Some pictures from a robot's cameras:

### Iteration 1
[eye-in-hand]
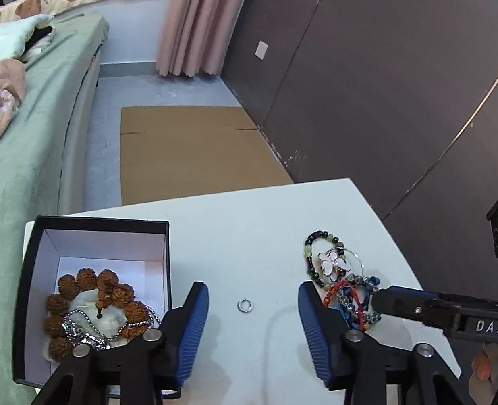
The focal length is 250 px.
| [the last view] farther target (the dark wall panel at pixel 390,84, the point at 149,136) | the point at 149,136 |

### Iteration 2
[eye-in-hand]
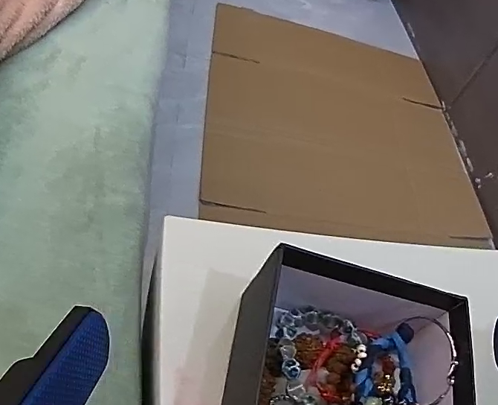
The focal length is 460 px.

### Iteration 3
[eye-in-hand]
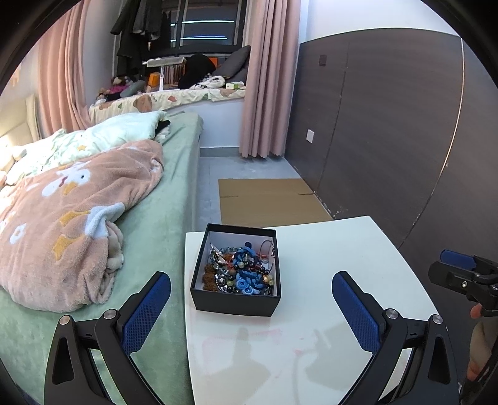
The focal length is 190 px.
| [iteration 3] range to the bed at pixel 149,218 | 37.0 centimetres |
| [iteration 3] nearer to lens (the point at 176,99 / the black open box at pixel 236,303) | the black open box at pixel 236,303 |
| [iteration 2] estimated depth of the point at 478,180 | 105.3 centimetres |
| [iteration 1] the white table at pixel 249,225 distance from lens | 26.1 centimetres |
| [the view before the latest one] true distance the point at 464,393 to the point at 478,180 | 100.4 centimetres |
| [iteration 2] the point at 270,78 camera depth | 108.0 centimetres |
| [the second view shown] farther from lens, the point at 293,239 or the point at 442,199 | the point at 442,199 |
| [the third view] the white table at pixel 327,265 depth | 31.3 centimetres |
